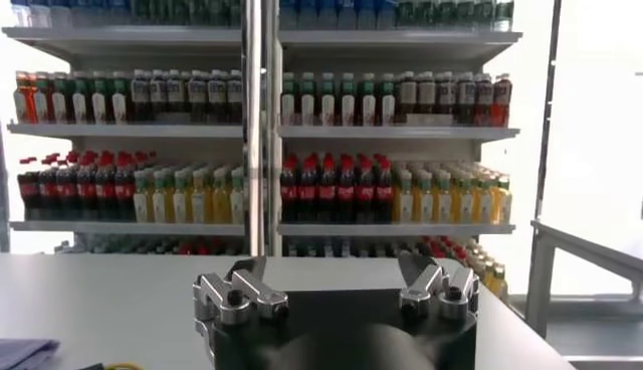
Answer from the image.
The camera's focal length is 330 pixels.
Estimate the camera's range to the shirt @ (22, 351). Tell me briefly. The camera is separated from the shirt @ (22, 351) by 0.38 m.
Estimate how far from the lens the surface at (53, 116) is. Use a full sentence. Relative to the camera, the surface at (53, 116) sits at a depth of 1.25 m.
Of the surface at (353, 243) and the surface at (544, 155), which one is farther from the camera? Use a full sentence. Of the surface at (544, 155) and the surface at (353, 243), the more distant from the viewpoint is the surface at (353, 243).
